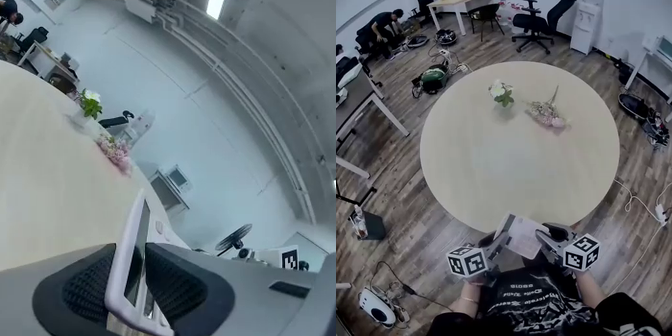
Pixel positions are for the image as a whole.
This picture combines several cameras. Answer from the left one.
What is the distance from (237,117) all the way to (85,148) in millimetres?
3321

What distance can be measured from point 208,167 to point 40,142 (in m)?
3.034

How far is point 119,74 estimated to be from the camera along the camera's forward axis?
2856 millimetres

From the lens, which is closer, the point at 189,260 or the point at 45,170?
the point at 189,260

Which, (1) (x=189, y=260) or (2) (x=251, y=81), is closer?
(1) (x=189, y=260)

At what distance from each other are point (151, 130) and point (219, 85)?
1.784 meters

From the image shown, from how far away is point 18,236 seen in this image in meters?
0.096

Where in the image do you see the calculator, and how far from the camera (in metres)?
[133, 246], 0.097 metres

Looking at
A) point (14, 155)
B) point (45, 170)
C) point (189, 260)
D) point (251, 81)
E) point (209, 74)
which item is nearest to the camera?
point (189, 260)

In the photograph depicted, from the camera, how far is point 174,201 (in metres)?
3.016

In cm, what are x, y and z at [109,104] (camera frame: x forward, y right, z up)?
(286.8, -123.6, 143.5)

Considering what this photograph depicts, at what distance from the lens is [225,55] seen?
101.49 inches

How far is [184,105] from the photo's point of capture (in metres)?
2.976

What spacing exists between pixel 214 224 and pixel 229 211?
16.89 inches

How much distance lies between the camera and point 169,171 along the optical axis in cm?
248.6

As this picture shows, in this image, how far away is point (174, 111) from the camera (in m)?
2.968

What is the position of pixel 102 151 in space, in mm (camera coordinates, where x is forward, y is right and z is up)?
(561, -271, 74)

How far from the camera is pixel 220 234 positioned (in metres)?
3.153
